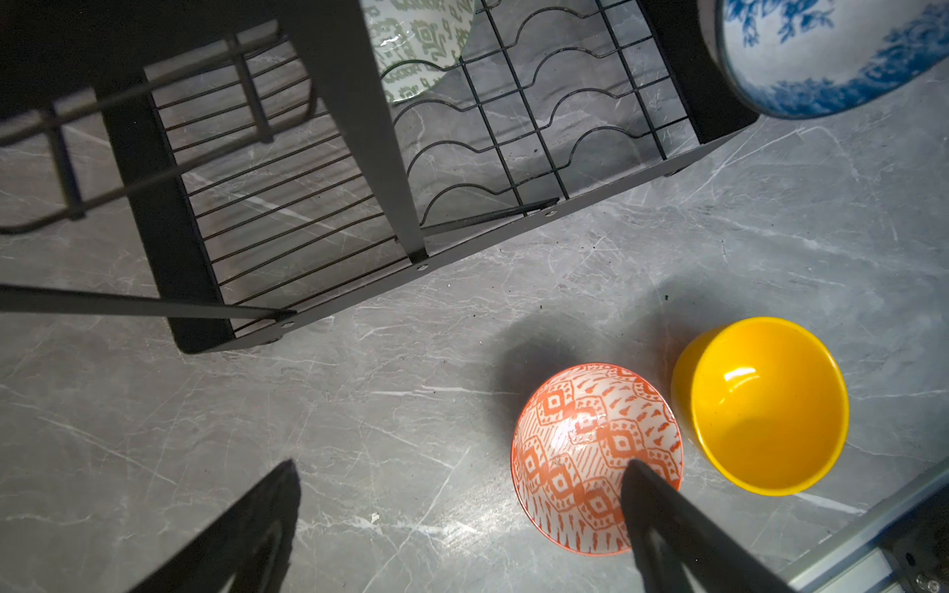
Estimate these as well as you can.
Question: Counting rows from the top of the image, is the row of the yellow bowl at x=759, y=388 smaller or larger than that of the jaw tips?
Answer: Smaller.

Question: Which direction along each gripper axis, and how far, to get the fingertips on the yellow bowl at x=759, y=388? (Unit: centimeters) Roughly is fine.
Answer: Right 24 cm, down 10 cm, forward 14 cm.

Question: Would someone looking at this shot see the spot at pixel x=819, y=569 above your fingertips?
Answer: No.

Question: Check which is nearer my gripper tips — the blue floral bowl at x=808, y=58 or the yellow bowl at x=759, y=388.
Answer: The blue floral bowl.

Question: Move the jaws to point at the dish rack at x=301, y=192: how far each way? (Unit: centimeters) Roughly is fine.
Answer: Left 13 cm, up 3 cm.

